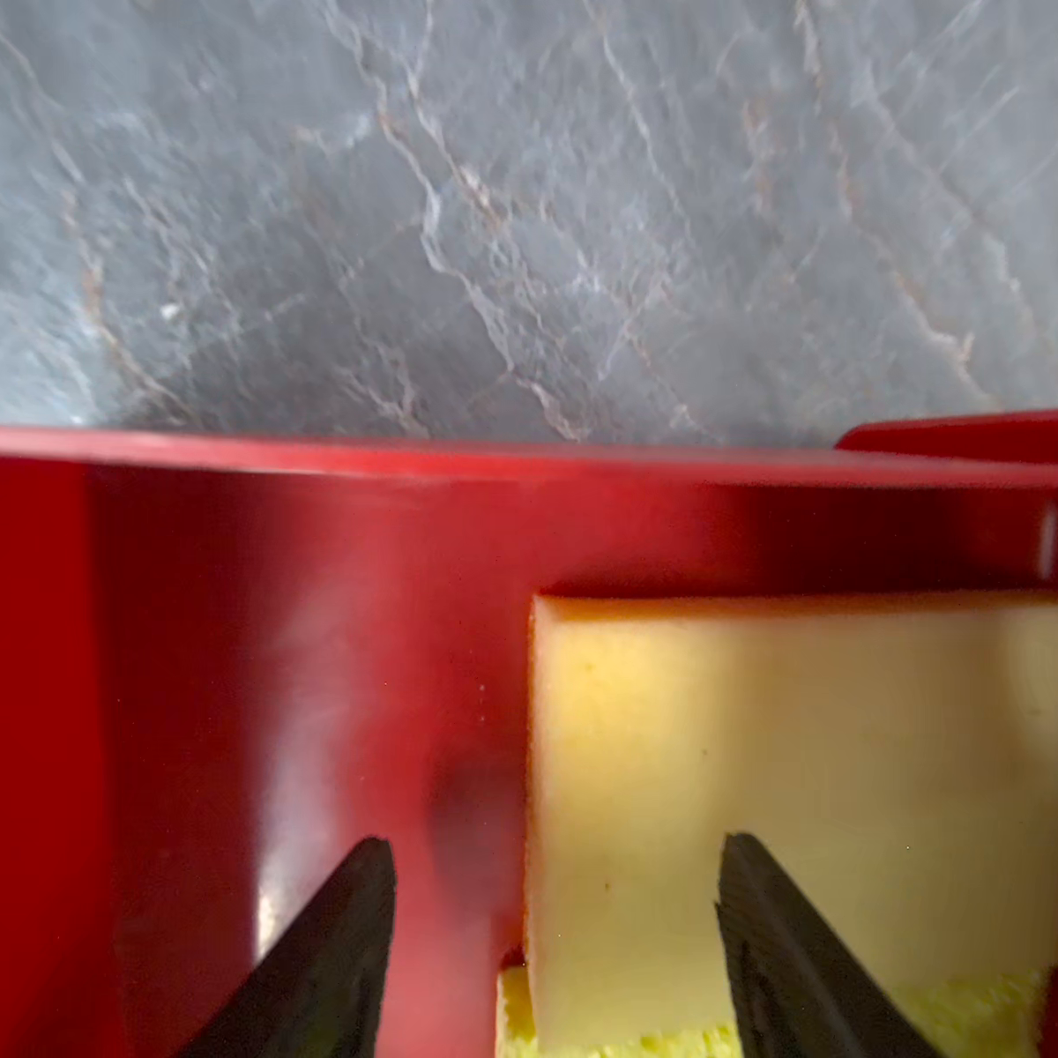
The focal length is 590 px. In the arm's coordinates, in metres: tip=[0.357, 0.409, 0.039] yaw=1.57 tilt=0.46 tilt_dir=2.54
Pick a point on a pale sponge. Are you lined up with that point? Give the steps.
Pale sponge: pixel (889, 733)
Where the gripper would land: (558, 857)
Error right in the picture ≈ 0.058 m
Error up in the picture ≈ 0.016 m
Picture right, in the arm's axes = (cos(yaw), sin(yaw)) = (cos(1.57), sin(1.57)) = (0.001, 1.000)
Picture up, in the arm's axes = (-sin(yaw), cos(yaw)) = (-1.000, 0.001)
Move = error right × picture right + error up × picture up = 0.058 × (0.001, 1.000) + 0.016 × (-1.000, 0.001) = (-0.016, 0.058) m
New position = tip + move = (0.357, 0.409) + (-0.016, 0.058) = (0.341, 0.467) m
Distance to move = √((-0.016)² + 0.058²) = 0.060 m
Lined up (within 0.02 m)? 0.060 ≥ 0.02, so no
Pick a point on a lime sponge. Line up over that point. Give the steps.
Lime sponge: pixel (977, 1019)
Where the gripper would land: (558, 857)
Error right in the picture ≈ 0.086 m
Error up in the picture ≈ -0.043 m
Picture right, in the arm's axes = (cos(yaw), sin(yaw)) = (cos(1.57), sin(1.57)) = (0.001, 1.000)
Picture up, in the arm's axes = (-sin(yaw), cos(yaw)) = (-1.000, 0.001)
Move = error right × picture right + error up × picture up = 0.086 × (0.001, 1.000) + (-0.043) × (-1.000, 0.001) = (0.043, 0.086) m
New position = tip + move = (0.357, 0.409) + (0.043, 0.086) = (0.400, 0.495) m
Distance to move = √(0.043² + 0.086²) = 0.096 m
Lined up before the move (within 0.02 m)? 0.096 ≥ 0.02, so no
